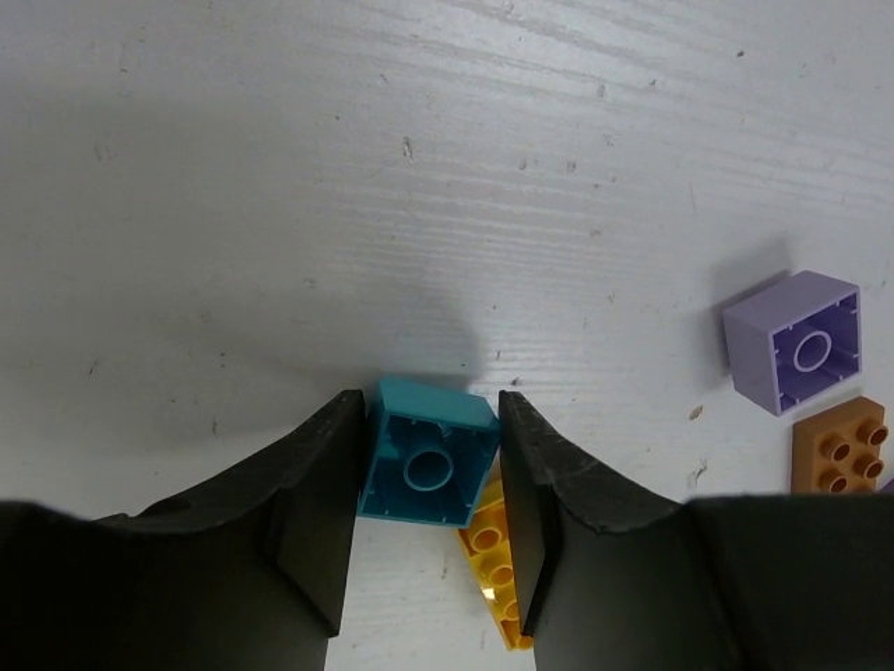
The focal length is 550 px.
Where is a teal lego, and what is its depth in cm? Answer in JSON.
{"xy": [436, 436], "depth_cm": 14.2}
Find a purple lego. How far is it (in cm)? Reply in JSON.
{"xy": [792, 334], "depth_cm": 15.9}
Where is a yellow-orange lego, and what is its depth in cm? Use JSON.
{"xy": [836, 446], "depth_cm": 19.3}
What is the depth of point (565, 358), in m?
0.16
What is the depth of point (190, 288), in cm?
13.0
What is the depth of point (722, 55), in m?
0.14
